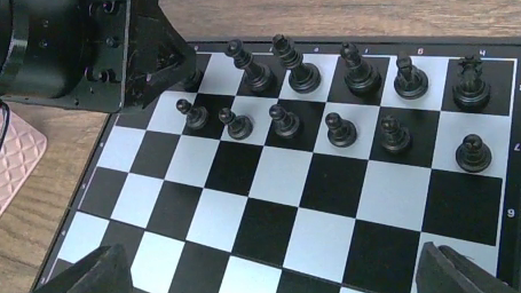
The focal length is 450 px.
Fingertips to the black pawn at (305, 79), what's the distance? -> 17.8 cm
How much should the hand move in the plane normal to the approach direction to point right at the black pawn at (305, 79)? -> 1.9 cm right and 2.2 cm down
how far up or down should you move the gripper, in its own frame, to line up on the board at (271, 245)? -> 9.2 cm down
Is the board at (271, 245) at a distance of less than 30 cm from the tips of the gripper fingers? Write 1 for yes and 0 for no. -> 1
